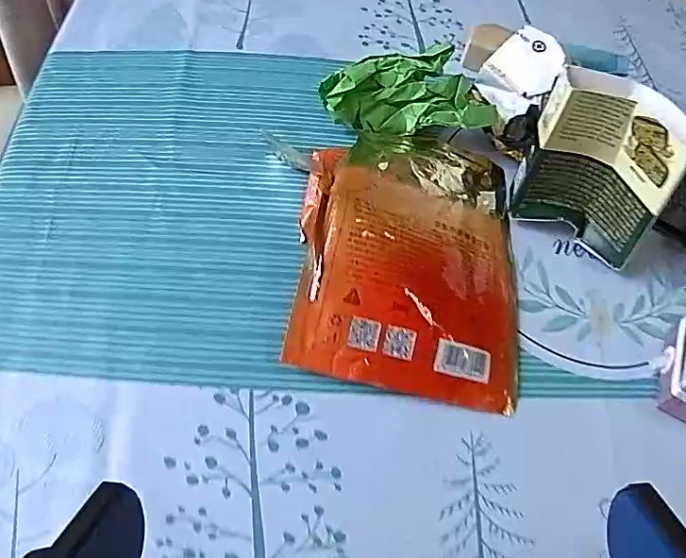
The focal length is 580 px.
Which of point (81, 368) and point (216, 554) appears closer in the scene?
point (216, 554)

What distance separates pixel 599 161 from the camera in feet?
0.951

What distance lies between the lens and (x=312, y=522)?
23.2 cm

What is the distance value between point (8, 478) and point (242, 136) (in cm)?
22.1

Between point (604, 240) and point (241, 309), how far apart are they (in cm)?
20.7

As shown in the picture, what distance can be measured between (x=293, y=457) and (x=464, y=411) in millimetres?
83

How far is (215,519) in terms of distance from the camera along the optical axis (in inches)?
8.94

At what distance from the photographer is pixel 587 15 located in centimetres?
45.8

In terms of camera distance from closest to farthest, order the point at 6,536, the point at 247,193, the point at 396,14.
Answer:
the point at 6,536 → the point at 247,193 → the point at 396,14

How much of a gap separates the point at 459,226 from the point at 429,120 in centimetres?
6.7

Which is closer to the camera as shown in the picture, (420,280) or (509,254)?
(420,280)

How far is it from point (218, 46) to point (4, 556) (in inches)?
12.78

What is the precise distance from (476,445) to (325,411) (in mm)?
73

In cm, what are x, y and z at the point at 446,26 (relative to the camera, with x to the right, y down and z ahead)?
(7.6, -19.2, 40.8)

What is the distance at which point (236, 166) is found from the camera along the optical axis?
315 mm

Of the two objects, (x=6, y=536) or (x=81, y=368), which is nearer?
(x=6, y=536)

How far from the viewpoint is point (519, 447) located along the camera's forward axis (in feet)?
0.853

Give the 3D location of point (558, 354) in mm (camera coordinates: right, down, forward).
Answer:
(112, 38, 287)

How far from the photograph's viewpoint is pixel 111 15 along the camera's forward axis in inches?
14.58

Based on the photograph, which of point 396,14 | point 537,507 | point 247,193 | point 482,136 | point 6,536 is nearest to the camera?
point 6,536

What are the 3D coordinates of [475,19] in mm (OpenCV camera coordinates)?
(102, -207, 420)

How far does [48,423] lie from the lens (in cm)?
23.5

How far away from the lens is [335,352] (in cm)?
26.3
